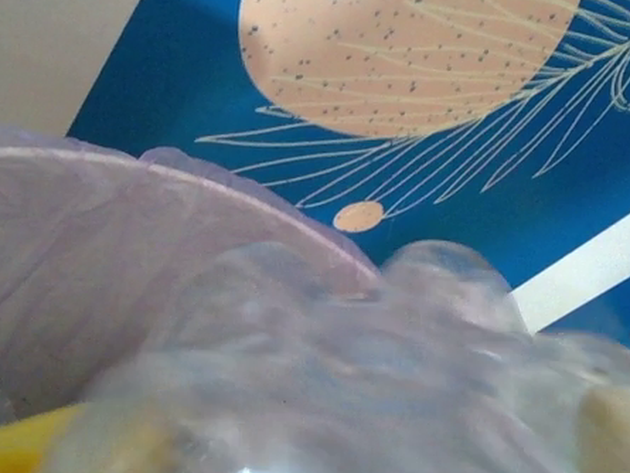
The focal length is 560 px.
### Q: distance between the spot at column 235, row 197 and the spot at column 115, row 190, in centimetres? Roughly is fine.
4 cm

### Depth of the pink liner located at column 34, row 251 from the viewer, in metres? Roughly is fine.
0.18 m

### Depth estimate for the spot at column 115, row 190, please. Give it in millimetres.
170 mm

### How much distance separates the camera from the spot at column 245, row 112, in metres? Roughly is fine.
0.29 m

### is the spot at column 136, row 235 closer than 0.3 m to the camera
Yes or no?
yes

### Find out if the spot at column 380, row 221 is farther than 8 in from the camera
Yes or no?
yes

